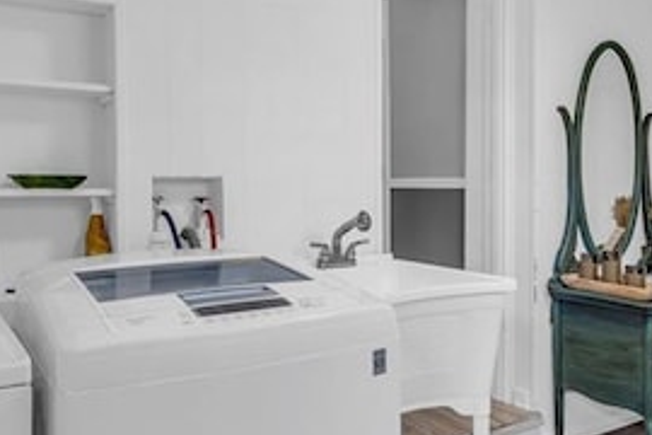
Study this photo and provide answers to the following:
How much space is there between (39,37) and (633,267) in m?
2.76

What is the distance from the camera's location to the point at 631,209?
10.4 ft

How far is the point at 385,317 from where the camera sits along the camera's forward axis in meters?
1.28

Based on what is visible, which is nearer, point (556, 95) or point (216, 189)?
point (216, 189)

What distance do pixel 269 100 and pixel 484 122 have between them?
1227 mm

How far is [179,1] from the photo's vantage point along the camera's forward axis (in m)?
1.92

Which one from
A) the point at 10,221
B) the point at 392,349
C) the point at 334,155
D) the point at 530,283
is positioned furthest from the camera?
the point at 530,283

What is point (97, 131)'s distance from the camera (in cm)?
189

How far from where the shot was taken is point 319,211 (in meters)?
2.24

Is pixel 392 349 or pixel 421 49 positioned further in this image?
pixel 421 49

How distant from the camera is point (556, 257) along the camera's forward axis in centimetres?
295

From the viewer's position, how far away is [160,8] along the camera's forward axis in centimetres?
188

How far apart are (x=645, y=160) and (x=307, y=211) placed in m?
1.89

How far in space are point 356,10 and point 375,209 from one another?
71 cm

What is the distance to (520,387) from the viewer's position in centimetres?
295

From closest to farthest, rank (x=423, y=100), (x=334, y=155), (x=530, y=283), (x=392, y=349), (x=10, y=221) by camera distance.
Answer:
(x=392, y=349) → (x=10, y=221) → (x=334, y=155) → (x=530, y=283) → (x=423, y=100)

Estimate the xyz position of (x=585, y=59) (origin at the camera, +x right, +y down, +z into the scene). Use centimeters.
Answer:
(116, -72, 301)

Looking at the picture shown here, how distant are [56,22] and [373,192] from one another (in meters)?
1.20

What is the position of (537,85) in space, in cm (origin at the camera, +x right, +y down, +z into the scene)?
(90, -57, 285)

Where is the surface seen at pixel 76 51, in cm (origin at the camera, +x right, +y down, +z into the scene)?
(-74, -49, 184)

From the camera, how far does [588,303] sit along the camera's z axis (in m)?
2.79

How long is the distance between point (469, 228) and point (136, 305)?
2.12m

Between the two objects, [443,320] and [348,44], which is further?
[348,44]
